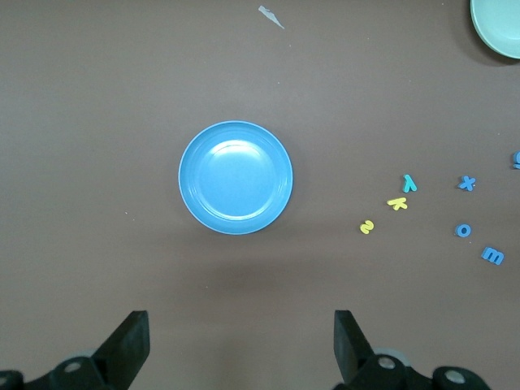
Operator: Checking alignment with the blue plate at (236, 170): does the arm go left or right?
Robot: Left.
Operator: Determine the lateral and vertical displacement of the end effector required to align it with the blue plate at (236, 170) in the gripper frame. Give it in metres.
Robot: 0.037 metres left, then 0.078 metres up.
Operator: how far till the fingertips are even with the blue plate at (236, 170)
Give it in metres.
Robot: 0.404 metres.
